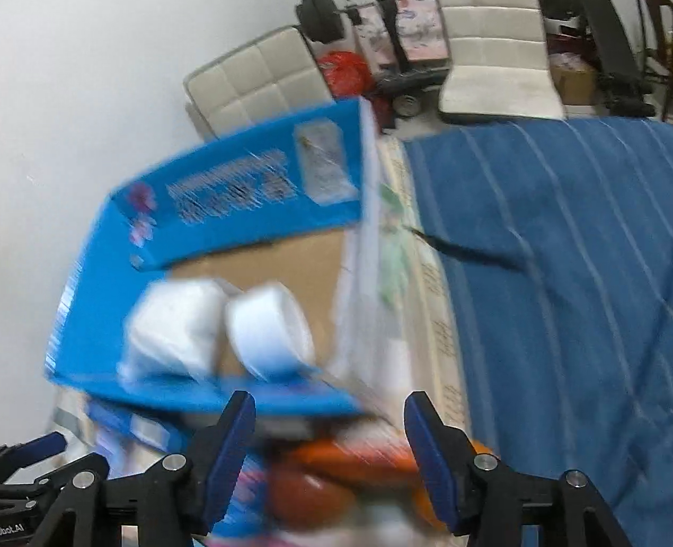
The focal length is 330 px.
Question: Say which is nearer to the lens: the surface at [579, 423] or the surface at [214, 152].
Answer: The surface at [579, 423].

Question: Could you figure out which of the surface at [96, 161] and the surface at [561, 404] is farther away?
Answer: The surface at [96, 161].

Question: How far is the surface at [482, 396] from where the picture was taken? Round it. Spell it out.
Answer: Nine inches.

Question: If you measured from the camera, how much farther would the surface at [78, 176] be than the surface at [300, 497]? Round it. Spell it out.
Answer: Thirteen inches.

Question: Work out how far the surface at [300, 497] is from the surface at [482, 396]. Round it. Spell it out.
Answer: Six inches.

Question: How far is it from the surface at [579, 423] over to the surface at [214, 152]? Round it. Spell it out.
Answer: Seventeen inches.

